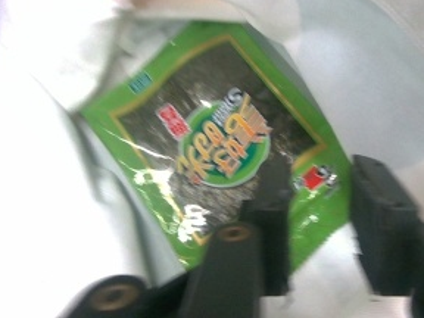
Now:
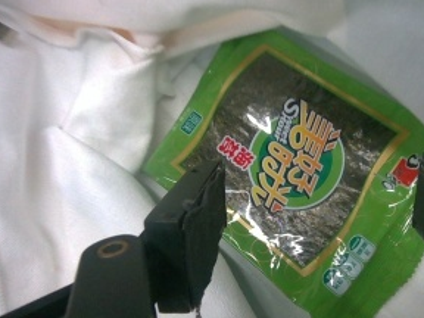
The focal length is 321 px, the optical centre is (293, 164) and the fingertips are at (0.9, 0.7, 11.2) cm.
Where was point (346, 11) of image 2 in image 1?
[302, 27]
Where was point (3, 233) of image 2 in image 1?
out of view
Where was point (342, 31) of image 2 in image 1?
[296, 44]
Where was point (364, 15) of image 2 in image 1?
[315, 35]
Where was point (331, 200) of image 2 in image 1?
[245, 186]
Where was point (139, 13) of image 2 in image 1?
out of view
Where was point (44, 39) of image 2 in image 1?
out of view
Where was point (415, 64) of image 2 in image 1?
[344, 88]
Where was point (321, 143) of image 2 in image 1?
[251, 134]
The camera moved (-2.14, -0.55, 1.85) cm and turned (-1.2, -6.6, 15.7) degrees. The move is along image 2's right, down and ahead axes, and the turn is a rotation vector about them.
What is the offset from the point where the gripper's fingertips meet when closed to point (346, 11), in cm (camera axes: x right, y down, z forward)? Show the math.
Match in image 1: (302, 27)
Lens distortion: small
Corrected for the turn = (302, 27) rotated by (1.2, 6.6, -15.7) degrees = (300, 16)
Disparity in x = 300 - 346 = -46 px
Pixels from centre = 300 - 293 = 7 px
Depth = (focal length * move right - pixels from centre * move ahead) / disparity = (321 * (-2.14) - 7 * 1.85) / (-46) = (-686.94 - 12.95) / (-46) = -699.89 / (-46) = 15.2 cm
Right of the camera = (x - centre x) * depth / focal length = (346 - 293) * 15.2 / 321 = 2.5 cm
Down from the camera = (y - centre y) * depth / focal length = (11 - 164) * 15.2 / 321 = -7.2 cm
Offset = (right, down, depth) - fingertips = (2.5, -7.2, 15.2) - (0.9, 0.7, 11.2) = (1.6, -7.9, 4.0) cm
Between the fingers? no
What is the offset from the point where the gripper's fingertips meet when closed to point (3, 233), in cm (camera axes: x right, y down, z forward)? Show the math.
Match in image 1: out of view, so can't triangulate
Depth by eye: about 13.4 cm
Right of the camera = (x - centre x) * depth / focal length = (3 - 293) * 13.4 / 321 = -12.1 cm
Down from the camera = (y - centre y) * depth / focal length = (233 - 164) * 13.4 / 321 = 2.9 cm
Offset = (right, down, depth) - fingertips = (-12.1, 2.9, 13.4) - (0.9, 0.7, 11.2) = (-13.0, 2.2, 2.2) cm
Between the fingers? no
